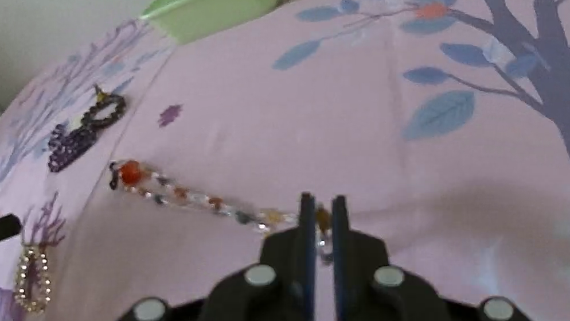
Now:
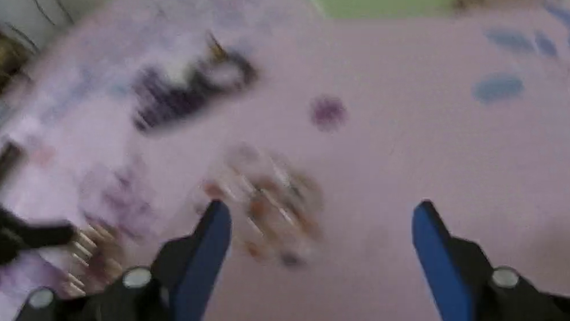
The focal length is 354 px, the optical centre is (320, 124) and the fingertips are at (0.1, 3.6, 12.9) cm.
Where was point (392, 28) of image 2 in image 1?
[225, 36]
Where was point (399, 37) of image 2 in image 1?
[229, 41]
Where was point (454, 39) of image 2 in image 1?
[269, 27]
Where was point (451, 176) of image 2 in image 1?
[250, 131]
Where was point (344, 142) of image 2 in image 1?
[179, 132]
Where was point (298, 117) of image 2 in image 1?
[152, 125]
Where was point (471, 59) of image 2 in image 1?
[279, 38]
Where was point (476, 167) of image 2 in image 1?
[270, 119]
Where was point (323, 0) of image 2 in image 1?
[170, 31]
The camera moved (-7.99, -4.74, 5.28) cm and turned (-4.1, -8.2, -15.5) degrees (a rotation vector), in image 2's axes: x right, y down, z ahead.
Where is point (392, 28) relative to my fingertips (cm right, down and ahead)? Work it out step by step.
Same point in image 1: (225, 36)
Lens distortion: too large to triangulate
Estimated depth ≈ 29.2 cm
Right of the camera ≈ 6.2 cm
Down from the camera ≈ -8.2 cm
Offset = (right, down, depth) - fingertips = (6.2, -8.2, 29.2) - (0.1, 3.6, 12.9) = (6.1, -11.8, 16.3) cm
Between the fingers? no
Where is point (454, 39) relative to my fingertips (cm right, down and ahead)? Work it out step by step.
Same point in image 1: (269, 27)
Lens distortion: too large to triangulate
Estimated depth ≈ 26.3 cm
Right of the camera ≈ 10.7 cm
Down from the camera ≈ -6.8 cm
Offset = (right, down, depth) - fingertips = (10.7, -6.8, 26.3) - (0.1, 3.6, 12.9) = (10.6, -10.4, 13.4) cm
Between the fingers? no
